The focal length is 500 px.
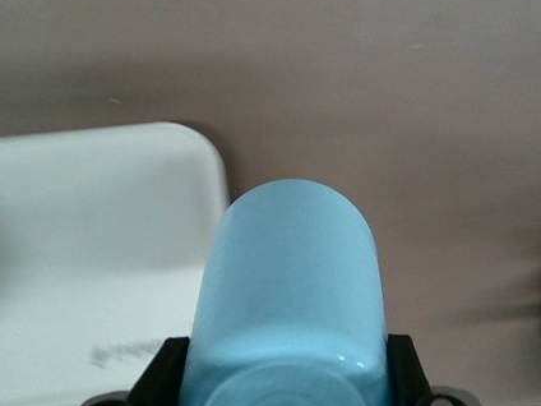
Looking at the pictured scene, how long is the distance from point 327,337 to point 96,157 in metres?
0.26

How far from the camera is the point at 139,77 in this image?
1.054 feet

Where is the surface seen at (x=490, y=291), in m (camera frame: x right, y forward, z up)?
(0.175, 0.383, -0.071)

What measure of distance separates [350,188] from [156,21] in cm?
16.9

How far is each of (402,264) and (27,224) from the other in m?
0.27

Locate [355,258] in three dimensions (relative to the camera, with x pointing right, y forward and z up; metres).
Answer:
(0.027, 0.159, -0.018)

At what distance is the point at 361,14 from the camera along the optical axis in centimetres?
30.8

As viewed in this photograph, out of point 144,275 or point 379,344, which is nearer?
point 379,344

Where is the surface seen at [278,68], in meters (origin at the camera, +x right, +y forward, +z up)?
(0.006, 0.320, 0.088)

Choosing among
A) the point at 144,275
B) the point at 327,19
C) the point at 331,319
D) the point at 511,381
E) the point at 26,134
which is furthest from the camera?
the point at 511,381

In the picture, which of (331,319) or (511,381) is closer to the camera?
(331,319)

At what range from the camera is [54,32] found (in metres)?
0.31

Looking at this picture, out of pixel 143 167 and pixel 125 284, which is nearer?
pixel 143 167

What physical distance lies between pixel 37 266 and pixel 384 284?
0.25m

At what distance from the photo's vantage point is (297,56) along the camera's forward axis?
0.32m

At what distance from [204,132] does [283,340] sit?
0.765 feet

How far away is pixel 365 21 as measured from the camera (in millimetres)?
309

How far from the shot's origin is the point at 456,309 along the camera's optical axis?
1.273ft

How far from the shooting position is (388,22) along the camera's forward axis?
31.0cm

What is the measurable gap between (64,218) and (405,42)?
0.851ft

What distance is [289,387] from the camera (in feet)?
0.40

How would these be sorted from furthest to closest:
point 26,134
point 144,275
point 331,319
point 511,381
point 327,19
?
point 511,381, point 144,275, point 26,134, point 327,19, point 331,319

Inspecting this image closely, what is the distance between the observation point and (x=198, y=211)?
35.2cm
